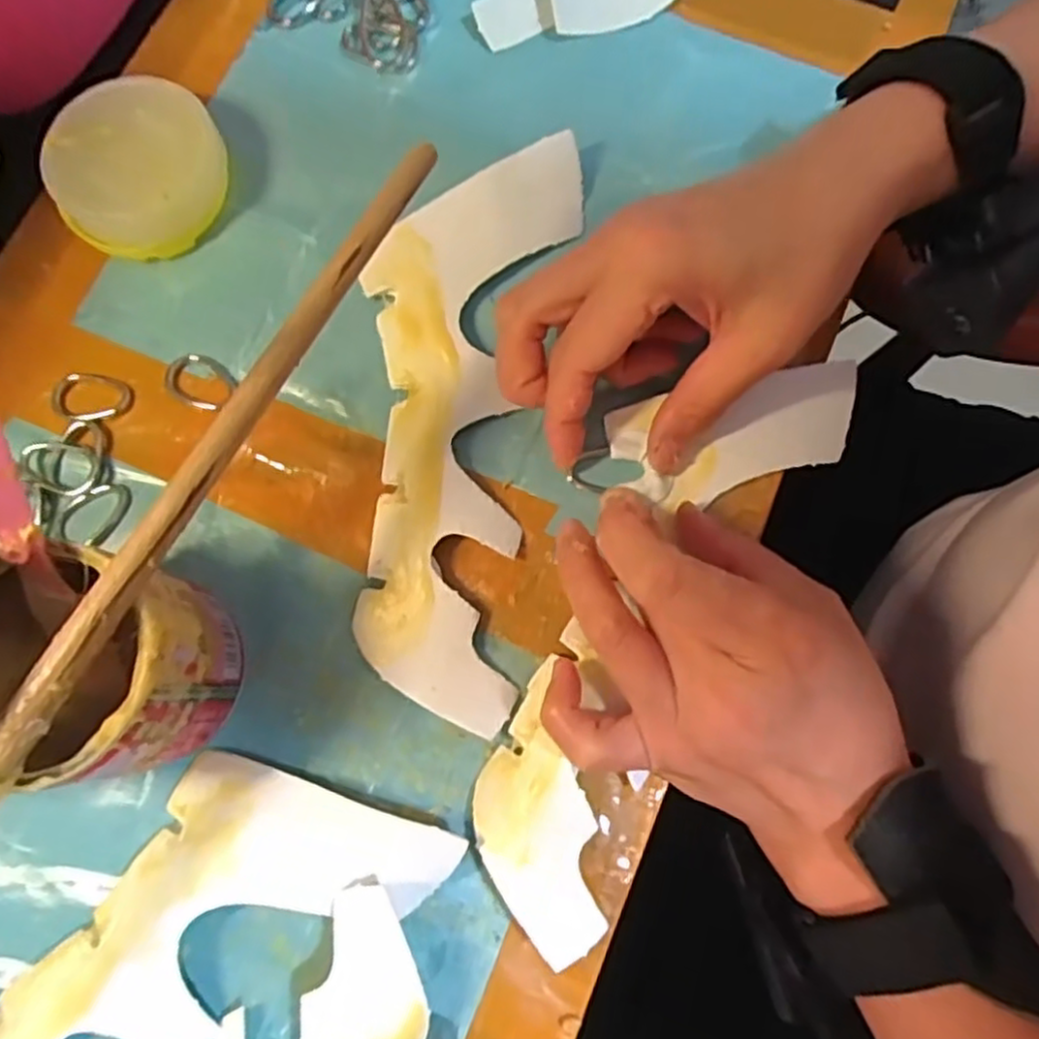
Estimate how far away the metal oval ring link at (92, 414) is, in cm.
27.3
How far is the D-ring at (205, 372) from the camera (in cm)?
27.7
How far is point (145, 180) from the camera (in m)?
0.270
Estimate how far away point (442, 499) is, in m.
0.262
